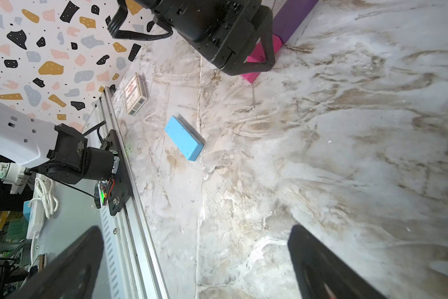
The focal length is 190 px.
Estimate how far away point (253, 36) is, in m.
0.18
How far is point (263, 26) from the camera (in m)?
0.19
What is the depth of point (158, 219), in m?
0.31
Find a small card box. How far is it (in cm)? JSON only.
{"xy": [136, 98], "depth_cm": 43.9}
